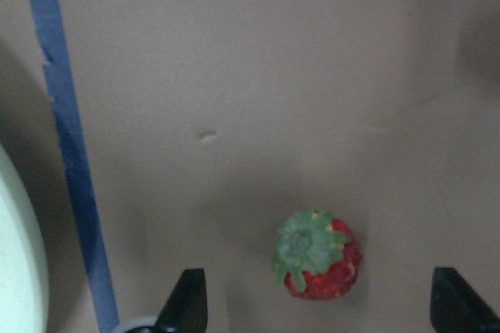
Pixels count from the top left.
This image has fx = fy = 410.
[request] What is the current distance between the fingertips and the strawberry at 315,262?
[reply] 2.1 cm.
